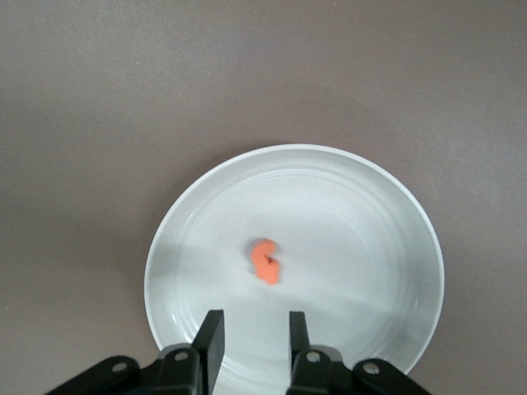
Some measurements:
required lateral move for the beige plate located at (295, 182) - Right.
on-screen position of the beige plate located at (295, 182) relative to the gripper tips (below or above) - Above.
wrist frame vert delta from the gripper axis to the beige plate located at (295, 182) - 7.0 centimetres up.
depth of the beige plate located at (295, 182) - 22.5 centimetres.
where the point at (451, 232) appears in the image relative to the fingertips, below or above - Above.
